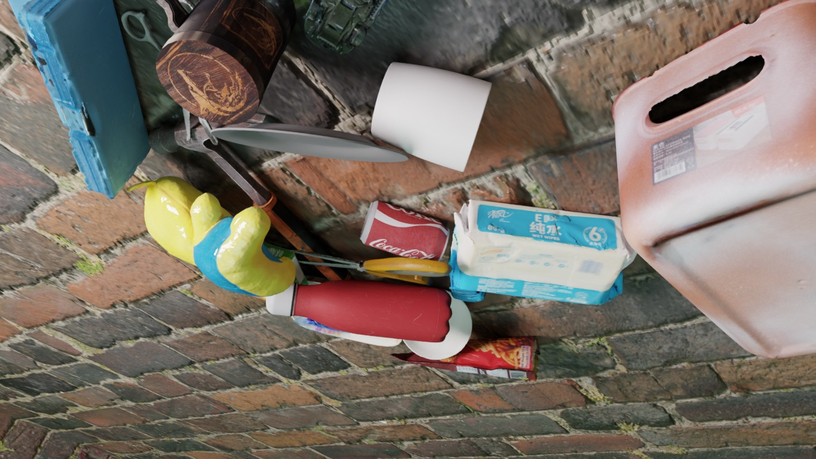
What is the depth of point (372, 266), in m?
0.702
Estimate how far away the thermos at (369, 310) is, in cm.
76.9
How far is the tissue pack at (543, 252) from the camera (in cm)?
66.6
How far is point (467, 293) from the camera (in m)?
0.755
